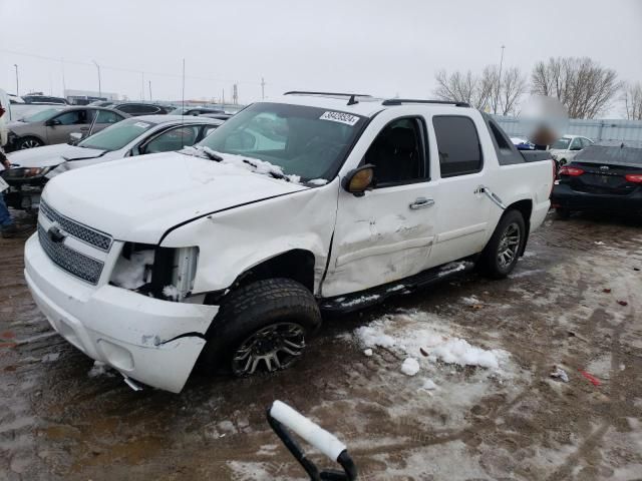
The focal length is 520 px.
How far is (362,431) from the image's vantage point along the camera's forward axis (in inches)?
119

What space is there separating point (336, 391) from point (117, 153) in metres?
4.94

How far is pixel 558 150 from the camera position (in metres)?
18.5

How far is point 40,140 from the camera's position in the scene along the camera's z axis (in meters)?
12.8

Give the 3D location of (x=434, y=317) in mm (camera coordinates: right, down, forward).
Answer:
(1020, 687, 4672)

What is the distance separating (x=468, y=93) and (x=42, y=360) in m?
48.5

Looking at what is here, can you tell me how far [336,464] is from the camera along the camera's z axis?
2.74 metres

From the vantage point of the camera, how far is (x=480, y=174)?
4.83 m

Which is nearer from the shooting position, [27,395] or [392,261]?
[27,395]

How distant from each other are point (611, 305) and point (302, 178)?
3.76m

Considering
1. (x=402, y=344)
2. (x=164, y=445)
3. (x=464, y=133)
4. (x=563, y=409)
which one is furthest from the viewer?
(x=464, y=133)

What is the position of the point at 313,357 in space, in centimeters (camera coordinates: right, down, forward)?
(-6, 86, 384)

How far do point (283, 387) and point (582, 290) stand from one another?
13.0 ft

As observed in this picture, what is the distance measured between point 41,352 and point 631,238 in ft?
28.0

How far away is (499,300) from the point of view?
5297mm

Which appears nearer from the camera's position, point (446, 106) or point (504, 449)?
point (504, 449)

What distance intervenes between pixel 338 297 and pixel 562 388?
169 centimetres

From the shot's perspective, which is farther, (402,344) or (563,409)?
(402,344)

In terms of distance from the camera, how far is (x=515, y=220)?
5.61 metres

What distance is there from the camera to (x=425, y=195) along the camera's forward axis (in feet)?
13.7

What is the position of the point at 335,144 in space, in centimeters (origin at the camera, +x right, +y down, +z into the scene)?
(11, -69, 378)

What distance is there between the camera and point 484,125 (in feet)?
16.7

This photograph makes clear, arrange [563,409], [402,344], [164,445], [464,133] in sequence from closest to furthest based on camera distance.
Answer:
[164,445]
[563,409]
[402,344]
[464,133]
